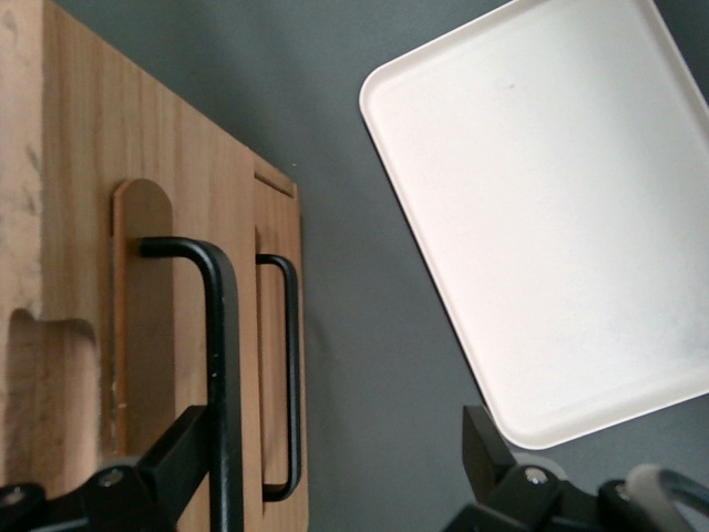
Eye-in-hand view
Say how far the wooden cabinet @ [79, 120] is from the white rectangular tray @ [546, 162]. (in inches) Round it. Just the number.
15

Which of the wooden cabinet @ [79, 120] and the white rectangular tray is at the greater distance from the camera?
white rectangular tray

